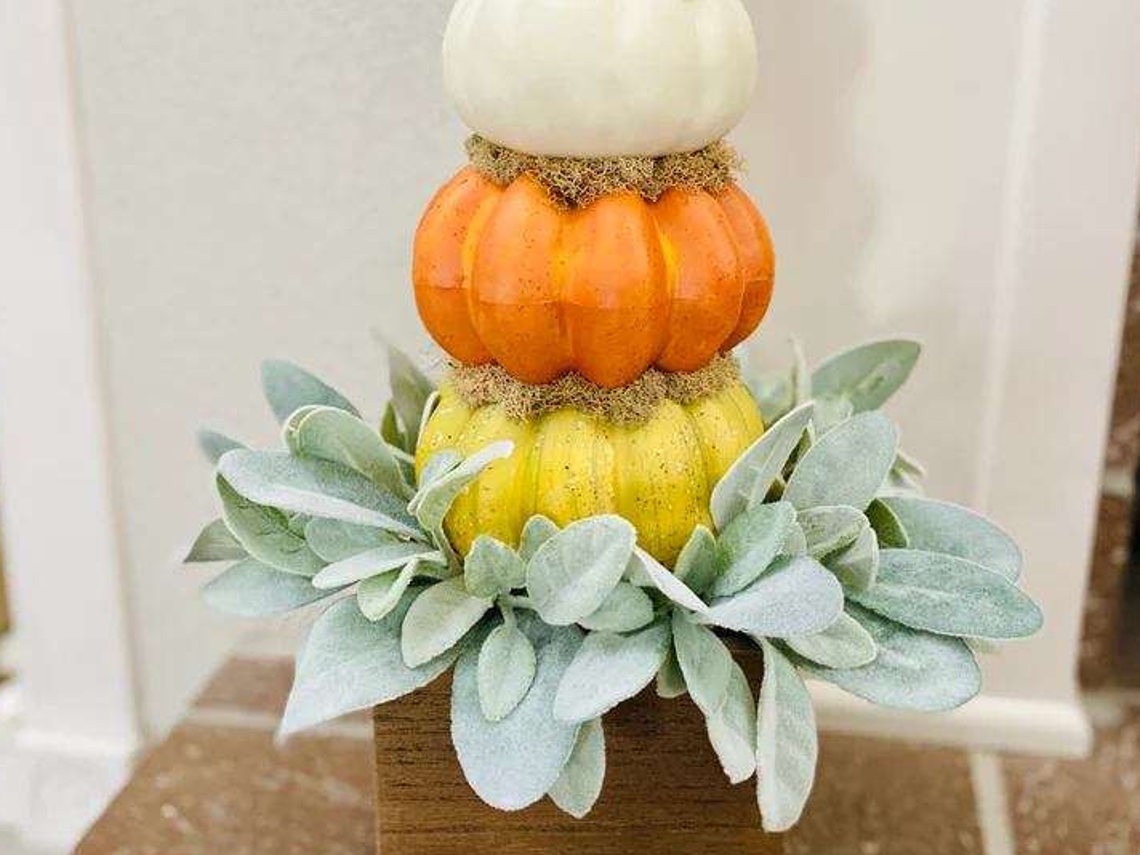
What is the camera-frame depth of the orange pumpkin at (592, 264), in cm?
54.4
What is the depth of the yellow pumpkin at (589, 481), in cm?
55.6
